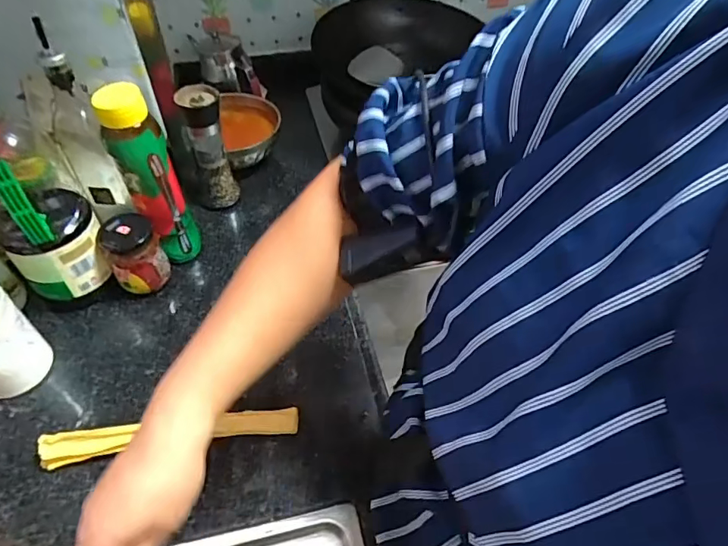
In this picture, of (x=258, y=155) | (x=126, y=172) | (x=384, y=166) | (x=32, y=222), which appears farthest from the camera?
(x=258, y=155)

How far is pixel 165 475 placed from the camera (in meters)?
0.32

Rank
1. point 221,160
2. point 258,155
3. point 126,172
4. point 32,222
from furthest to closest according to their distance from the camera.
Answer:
point 258,155 > point 221,160 > point 126,172 > point 32,222

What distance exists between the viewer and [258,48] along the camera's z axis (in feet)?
3.39

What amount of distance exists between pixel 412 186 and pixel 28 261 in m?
0.51

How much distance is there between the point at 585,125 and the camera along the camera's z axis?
0.22 m

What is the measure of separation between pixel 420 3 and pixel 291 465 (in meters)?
0.81

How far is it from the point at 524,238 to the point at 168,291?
1.835 ft

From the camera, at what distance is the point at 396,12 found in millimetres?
880

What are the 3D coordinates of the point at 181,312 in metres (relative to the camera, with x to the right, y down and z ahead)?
(-0.243, 0.052, 0.657)

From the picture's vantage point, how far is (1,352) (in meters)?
0.53

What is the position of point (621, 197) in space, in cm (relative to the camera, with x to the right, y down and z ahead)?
(11.2, -3.3, 21.4)

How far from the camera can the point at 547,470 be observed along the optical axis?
222 millimetres

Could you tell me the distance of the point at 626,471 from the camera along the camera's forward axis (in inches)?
7.96

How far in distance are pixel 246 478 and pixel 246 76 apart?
2.230 feet

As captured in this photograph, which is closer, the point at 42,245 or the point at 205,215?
the point at 42,245

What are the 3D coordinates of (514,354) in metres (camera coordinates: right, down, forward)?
(0.077, 0.041, 0.251)

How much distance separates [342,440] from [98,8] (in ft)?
2.06

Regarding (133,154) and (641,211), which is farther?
(133,154)

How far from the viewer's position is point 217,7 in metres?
0.95

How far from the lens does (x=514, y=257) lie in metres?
0.26

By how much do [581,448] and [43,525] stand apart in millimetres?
522

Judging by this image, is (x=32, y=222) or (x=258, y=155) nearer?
(x=32, y=222)
